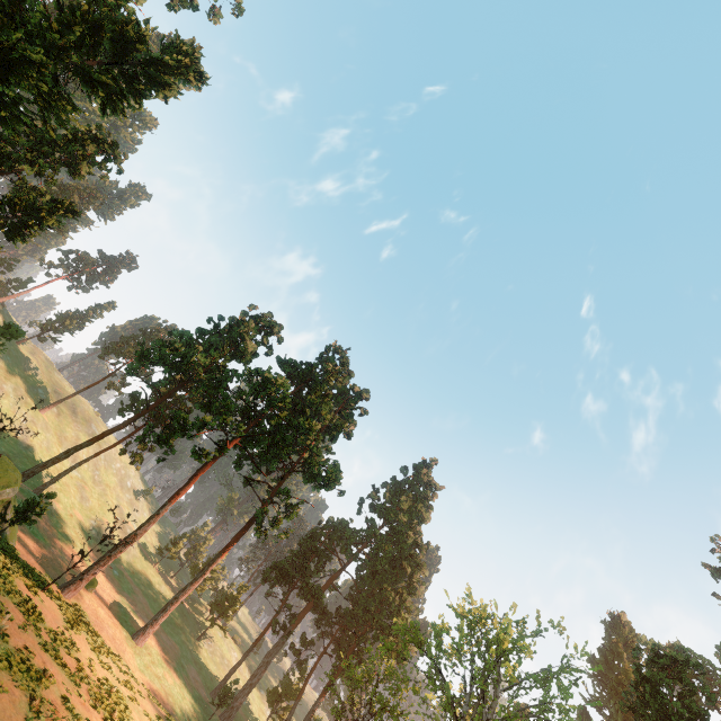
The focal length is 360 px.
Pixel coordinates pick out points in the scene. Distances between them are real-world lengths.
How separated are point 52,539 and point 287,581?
26.3 m

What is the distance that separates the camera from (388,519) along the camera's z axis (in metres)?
54.6

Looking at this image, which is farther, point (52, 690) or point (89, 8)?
point (89, 8)

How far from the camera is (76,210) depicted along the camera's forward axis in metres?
32.3

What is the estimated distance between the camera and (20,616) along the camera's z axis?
1742cm

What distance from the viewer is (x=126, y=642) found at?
31000 millimetres

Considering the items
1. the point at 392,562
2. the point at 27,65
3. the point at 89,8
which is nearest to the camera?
the point at 27,65

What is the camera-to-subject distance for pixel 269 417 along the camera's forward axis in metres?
42.8

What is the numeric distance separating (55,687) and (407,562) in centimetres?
4055

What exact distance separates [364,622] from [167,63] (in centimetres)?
6377

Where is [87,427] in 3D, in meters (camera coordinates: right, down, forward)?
(-51.10, 12.54, 67.44)

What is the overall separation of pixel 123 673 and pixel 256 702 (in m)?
41.3

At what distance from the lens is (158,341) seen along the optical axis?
1372 inches

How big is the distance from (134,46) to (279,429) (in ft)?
122

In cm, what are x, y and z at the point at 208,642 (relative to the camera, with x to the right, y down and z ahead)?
(-2232, 4156, 5309)

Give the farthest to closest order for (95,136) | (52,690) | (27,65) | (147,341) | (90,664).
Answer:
1. (147,341)
2. (95,136)
3. (27,65)
4. (90,664)
5. (52,690)

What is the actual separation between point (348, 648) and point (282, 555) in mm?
32392

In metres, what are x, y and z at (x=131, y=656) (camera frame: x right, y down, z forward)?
(-18.93, 24.42, 29.77)

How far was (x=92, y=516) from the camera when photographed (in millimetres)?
50031

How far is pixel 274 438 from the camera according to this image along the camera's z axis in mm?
41688

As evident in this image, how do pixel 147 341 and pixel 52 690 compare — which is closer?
pixel 52 690

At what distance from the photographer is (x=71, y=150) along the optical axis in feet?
115
